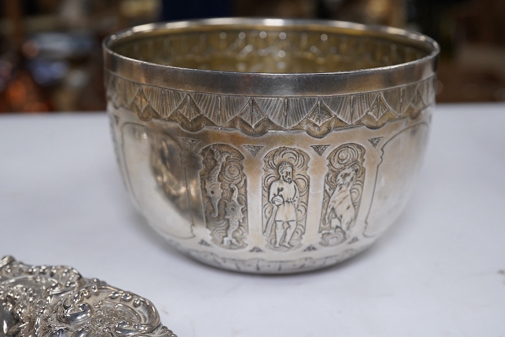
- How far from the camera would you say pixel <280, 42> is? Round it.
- 66 centimeters
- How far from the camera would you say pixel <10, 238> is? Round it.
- 56 centimeters
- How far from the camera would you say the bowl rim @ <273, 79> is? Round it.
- 44 centimeters
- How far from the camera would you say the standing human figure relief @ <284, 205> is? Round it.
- 46 centimeters
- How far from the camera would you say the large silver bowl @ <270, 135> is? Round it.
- 45 centimeters
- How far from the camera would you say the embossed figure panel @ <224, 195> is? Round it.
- 46 centimeters
